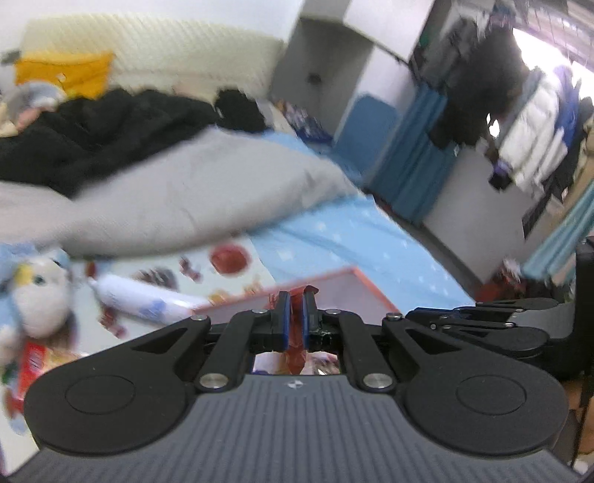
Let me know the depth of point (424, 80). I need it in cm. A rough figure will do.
about 126 centimetres
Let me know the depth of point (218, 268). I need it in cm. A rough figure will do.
about 57 centimetres
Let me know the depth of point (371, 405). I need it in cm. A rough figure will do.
about 5 centimetres
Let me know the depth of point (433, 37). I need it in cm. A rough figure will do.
about 166 centimetres
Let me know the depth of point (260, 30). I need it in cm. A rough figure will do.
about 156 centimetres
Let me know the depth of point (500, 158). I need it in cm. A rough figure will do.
about 98 centimetres
